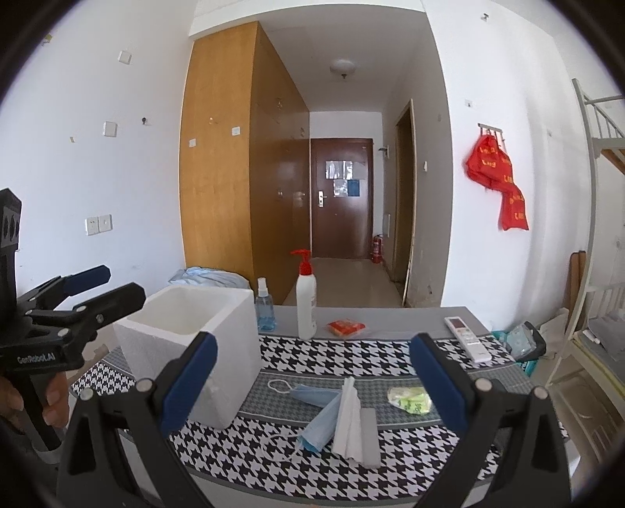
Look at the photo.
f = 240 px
Of the two, the surface at (281, 108) and the surface at (293, 223), which one is farther back?
Answer: the surface at (293, 223)
How much distance separates the camera from the surface at (401, 396)?
Answer: approximately 0.31m
What's farther from the viewpoint: the surface at (315, 99) or the surface at (473, 388)?
Answer: the surface at (315, 99)
